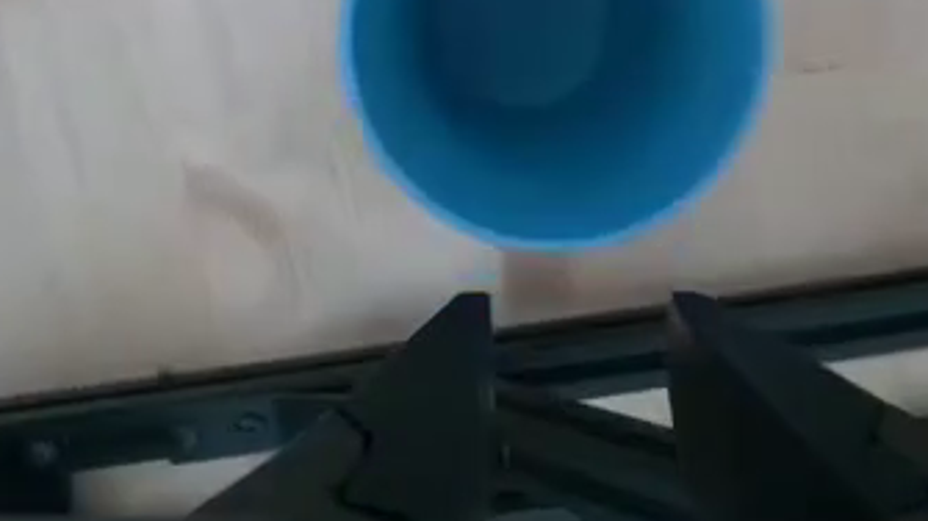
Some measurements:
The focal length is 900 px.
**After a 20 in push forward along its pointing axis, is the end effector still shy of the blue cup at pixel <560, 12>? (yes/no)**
no

